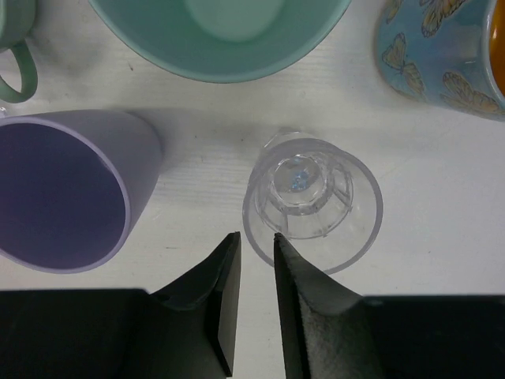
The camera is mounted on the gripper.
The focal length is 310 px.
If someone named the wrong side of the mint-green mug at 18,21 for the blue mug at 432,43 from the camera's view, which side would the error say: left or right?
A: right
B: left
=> B
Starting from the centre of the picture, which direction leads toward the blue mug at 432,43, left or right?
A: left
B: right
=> B
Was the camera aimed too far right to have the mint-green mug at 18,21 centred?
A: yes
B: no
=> A
